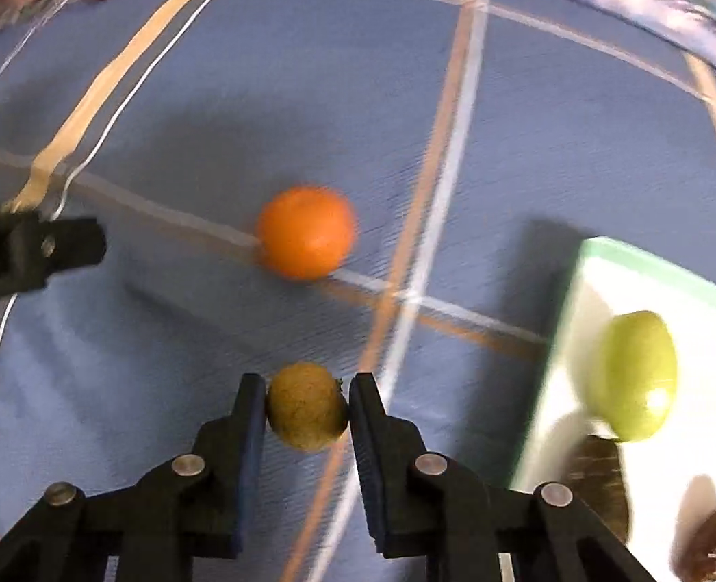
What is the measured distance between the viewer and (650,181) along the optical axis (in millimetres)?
186

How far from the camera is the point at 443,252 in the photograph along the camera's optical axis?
178 millimetres

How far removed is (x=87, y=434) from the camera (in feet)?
0.49

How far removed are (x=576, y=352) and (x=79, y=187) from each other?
0.878 feet

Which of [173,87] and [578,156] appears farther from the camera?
[173,87]

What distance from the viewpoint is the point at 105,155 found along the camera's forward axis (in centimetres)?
20.3

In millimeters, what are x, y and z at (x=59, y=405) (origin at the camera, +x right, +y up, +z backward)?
(-138, -56, -155)

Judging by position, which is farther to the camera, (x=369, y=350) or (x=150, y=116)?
(x=150, y=116)

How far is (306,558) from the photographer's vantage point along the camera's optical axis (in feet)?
0.45

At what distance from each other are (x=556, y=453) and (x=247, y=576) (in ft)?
0.43

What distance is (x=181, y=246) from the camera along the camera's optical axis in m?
0.18

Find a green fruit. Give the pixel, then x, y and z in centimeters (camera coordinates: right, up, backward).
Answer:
(636, 385), at (10.1, -3.4, -12.3)

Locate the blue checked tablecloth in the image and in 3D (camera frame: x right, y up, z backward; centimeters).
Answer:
(441,96), at (4.8, 10.4, -20.7)

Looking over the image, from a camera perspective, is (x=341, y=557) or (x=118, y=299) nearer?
(x=341, y=557)

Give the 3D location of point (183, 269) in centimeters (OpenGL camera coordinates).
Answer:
(-7.9, 1.0, -17.7)

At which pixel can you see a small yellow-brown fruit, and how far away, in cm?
[308, 405], 11.8 cm

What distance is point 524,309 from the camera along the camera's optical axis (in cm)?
16.9

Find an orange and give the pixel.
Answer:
[304,233]

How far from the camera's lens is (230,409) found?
15.7cm

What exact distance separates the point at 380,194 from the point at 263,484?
13.4cm

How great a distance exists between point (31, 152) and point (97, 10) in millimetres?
186
